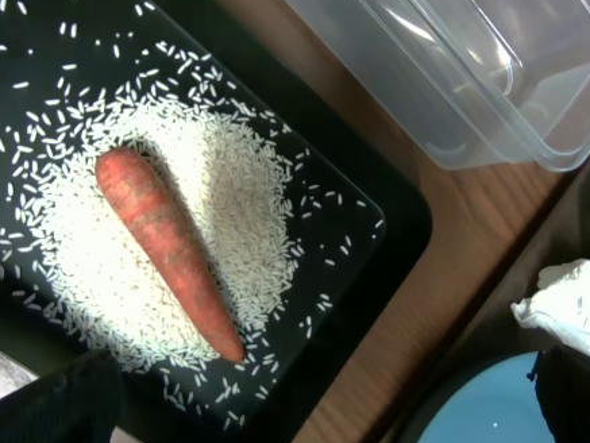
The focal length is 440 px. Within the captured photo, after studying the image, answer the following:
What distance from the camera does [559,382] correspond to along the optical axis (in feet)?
0.279

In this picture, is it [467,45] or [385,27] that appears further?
[467,45]

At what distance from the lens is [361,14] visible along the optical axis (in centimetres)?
22.7

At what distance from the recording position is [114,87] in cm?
24.5

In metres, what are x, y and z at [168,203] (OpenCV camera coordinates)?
(-0.065, -0.009, 0.229)

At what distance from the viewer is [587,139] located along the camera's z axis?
21.1 centimetres

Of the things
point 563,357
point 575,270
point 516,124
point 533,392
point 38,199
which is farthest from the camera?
point 533,392

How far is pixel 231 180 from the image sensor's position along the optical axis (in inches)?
10.10

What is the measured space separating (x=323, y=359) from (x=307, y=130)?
135 millimetres

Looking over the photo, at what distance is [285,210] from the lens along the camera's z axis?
0.877 feet

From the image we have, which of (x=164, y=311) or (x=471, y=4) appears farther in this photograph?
(x=471, y=4)

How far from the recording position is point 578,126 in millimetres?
224

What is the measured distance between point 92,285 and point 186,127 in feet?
0.326

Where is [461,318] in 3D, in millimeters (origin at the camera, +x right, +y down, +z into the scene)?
(116, 68, 300)

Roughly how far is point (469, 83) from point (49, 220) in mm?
224

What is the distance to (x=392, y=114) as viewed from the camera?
0.942 feet

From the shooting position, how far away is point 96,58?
0.801ft

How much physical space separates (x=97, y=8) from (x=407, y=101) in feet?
0.600

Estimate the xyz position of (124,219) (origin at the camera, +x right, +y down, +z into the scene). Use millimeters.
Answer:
(-85, -1, 225)

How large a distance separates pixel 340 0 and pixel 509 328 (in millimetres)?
243

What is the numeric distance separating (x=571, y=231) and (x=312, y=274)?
0.211 m

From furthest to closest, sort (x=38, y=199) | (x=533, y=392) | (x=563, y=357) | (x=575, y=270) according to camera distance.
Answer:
(x=533, y=392), (x=575, y=270), (x=38, y=199), (x=563, y=357)

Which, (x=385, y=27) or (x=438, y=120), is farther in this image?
(x=438, y=120)
